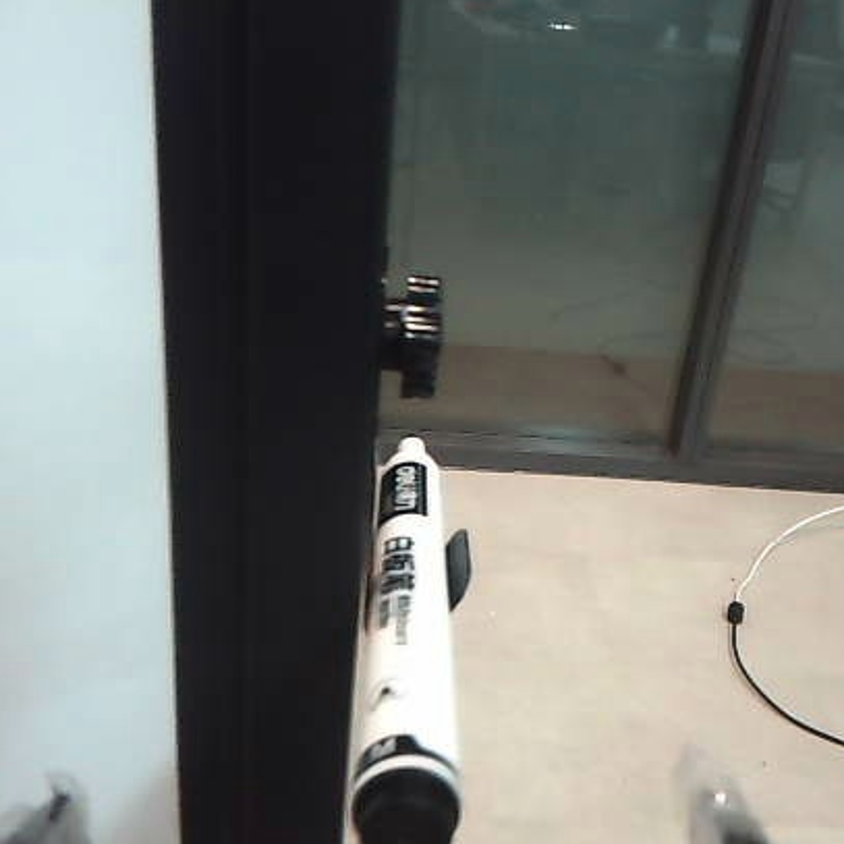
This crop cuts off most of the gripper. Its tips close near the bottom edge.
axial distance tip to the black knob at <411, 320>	81 millimetres
